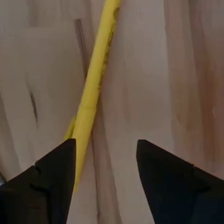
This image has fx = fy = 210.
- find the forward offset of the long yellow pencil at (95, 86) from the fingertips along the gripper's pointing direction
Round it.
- 3 cm
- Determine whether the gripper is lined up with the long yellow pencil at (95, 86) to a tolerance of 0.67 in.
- no
